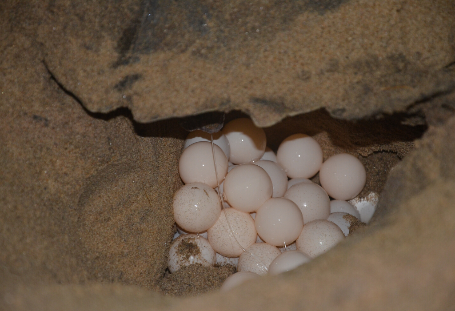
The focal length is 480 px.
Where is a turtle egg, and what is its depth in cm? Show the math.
Position in the image: (196, 207)
Opposite edges: (192, 232), (200, 182)
Span in pixels = sqrt((200 - 192)**2 + (232 - 182)**2) = 51 px
Physical span ~ 4.5 cm
Distance = focal length * physical span / span in pixels = 480 * 4.5 / 51 = 42.4 cm
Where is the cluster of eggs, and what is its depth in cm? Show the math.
Position in the image: (261, 201)
Opposite edges: (174, 209), (361, 189)
Span in pixels = sqrt((361 - 174)**2 + (209 - 189)**2) = 188 px
Physical span ~ 17.3 cm
Distance = focal length * physical span / span in pixels = 480 * 17.3 / 188 = 44.2 cm
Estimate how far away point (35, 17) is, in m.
0.383
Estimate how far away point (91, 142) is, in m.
0.399
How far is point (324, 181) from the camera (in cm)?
47.8
